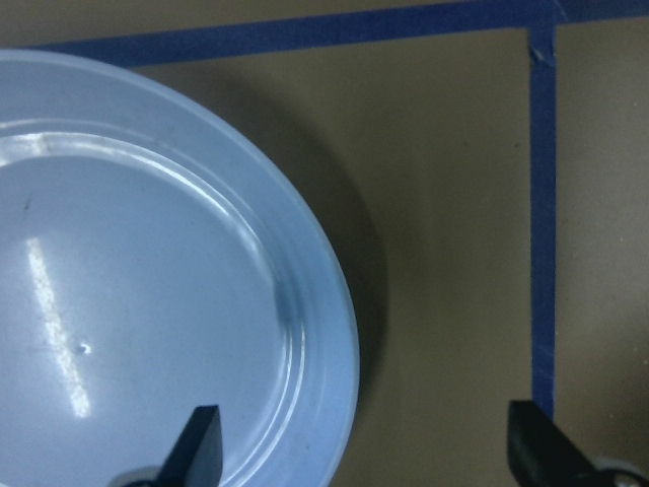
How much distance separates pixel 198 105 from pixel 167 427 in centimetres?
12.2

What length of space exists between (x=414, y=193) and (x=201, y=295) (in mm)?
87

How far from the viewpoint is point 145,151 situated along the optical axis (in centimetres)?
16.0

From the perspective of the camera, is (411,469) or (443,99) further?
(411,469)

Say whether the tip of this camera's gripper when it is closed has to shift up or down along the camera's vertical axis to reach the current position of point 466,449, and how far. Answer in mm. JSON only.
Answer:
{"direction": "down", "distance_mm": 29}

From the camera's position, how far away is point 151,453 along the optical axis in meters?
0.183

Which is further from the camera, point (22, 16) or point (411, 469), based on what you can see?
point (411, 469)

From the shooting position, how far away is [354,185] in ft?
0.560

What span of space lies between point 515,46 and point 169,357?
6.65 inches

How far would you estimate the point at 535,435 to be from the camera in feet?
0.416

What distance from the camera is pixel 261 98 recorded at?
0.162 m

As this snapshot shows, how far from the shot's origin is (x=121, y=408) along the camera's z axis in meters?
0.179

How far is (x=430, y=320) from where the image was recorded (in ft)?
0.607

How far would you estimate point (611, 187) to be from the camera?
0.179 meters

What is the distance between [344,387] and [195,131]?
4.06 inches

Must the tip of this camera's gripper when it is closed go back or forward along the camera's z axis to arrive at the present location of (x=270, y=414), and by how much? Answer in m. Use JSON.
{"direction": "forward", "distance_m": 0.024}

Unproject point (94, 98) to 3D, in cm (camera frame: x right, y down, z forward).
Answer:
(-7.6, -4.6, 15.1)

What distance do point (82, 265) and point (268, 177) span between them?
0.243ft

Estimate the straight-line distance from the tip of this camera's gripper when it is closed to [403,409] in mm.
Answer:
39

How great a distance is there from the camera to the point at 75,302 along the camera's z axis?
0.169m

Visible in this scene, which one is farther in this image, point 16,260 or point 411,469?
point 411,469

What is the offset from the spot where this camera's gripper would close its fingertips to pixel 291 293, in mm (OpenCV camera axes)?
(-25, -40, 14)

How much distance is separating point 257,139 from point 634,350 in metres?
0.176

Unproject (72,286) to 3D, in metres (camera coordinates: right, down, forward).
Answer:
(-0.092, 0.017, 0.167)

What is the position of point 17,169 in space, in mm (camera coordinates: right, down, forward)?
(-105, -24, 157)

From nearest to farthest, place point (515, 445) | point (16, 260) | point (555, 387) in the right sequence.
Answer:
point (515, 445) → point (16, 260) → point (555, 387)

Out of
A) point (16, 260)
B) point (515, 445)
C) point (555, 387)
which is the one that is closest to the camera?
point (515, 445)
